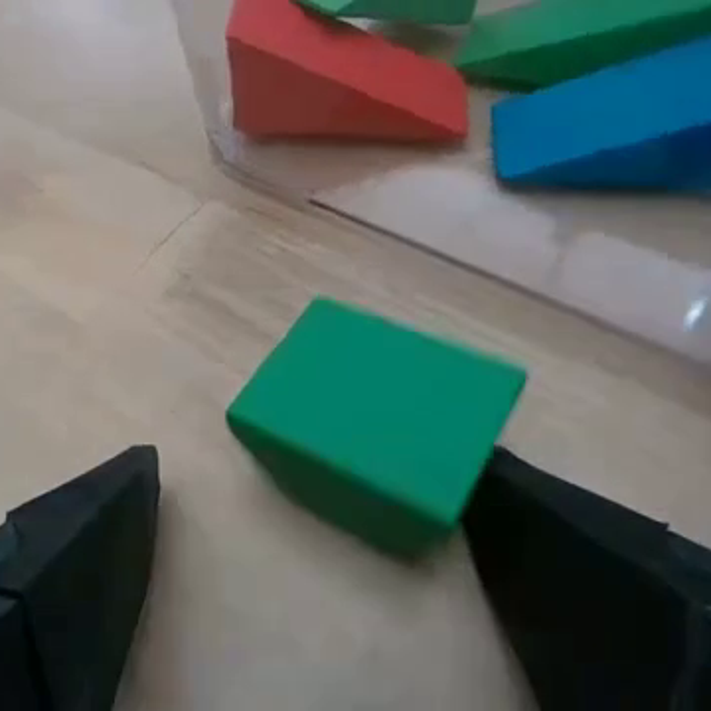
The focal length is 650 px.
I'm wondering whether the green block seen at column 372, row 405 is less wide than 6cm.
A. No
B. Yes
B.
The red block seen at column 328, row 81 and the blue block seen at column 698, row 117: which of them is farther from the lens?
A. the red block
B. the blue block
A.
What distance separates the green block seen at column 372, row 405 from the camera?
A. 2cm
B. 5cm
C. 9cm
C.
